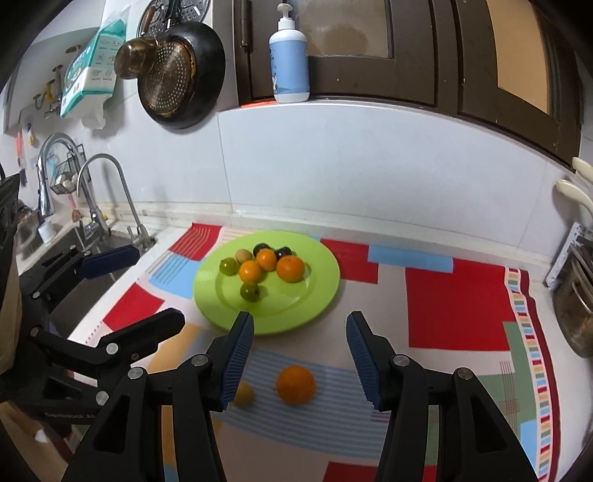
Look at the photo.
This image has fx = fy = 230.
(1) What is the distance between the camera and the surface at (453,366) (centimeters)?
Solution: 21.0 cm.
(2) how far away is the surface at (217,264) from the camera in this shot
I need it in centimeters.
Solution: 36.3 cm.
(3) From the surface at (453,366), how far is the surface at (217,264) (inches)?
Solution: 15.0 in.
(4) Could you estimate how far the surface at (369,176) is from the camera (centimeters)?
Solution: 33.2 cm.
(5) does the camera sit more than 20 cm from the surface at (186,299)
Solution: Yes.
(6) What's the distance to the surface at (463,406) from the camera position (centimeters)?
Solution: 4.7 cm.
